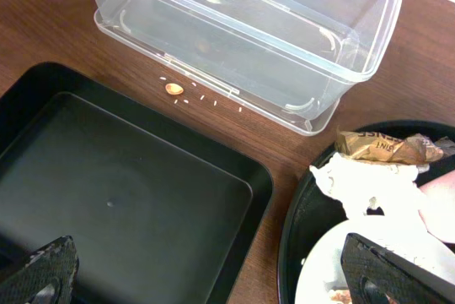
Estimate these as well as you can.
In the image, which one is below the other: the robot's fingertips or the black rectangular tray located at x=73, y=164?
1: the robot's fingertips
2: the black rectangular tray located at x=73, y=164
1

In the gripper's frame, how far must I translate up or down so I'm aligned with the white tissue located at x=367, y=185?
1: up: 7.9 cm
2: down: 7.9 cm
2

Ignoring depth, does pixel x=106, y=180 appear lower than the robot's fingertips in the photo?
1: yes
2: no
2

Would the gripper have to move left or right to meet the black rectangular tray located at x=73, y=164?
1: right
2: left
2

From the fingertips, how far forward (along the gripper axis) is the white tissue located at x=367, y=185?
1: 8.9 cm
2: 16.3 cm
2

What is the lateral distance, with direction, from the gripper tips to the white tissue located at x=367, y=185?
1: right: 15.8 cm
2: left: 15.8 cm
1

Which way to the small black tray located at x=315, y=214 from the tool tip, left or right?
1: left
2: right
2

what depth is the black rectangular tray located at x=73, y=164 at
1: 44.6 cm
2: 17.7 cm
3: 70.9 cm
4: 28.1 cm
4

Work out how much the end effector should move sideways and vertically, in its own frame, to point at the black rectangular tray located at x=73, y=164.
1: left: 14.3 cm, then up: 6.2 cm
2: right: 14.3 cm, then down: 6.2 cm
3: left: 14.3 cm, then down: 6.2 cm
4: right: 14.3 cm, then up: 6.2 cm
3

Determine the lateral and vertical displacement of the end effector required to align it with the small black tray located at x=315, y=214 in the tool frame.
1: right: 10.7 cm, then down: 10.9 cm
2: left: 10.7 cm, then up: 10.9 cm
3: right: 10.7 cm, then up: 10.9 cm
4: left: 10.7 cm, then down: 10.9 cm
1

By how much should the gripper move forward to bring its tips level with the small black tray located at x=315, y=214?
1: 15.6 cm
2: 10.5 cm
1

